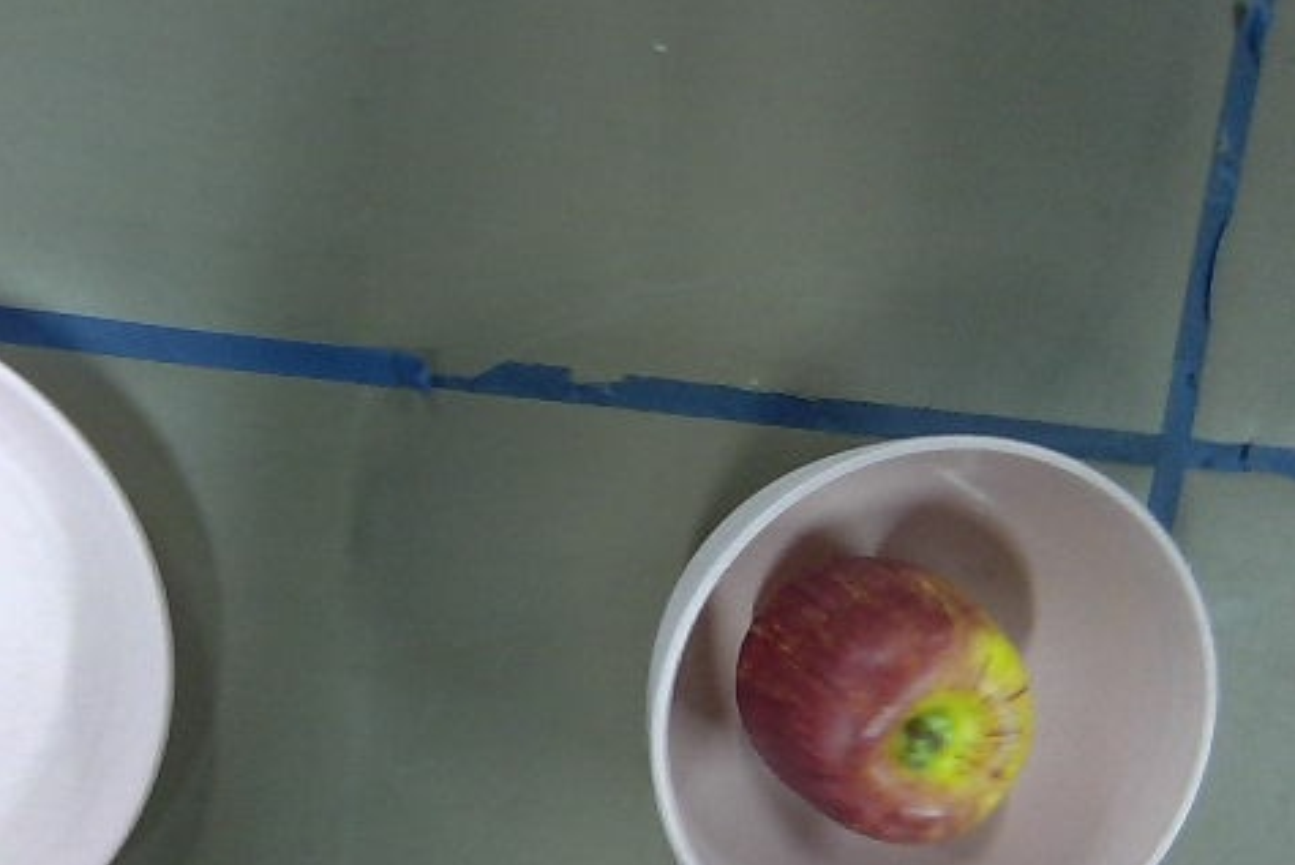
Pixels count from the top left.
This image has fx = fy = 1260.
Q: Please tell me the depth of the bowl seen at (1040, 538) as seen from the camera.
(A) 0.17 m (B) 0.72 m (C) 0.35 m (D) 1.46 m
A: C
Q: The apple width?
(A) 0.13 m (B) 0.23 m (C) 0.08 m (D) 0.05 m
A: C
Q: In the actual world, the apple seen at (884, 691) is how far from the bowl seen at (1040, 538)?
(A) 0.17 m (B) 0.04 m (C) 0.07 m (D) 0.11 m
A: C
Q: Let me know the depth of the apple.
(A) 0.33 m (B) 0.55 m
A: A
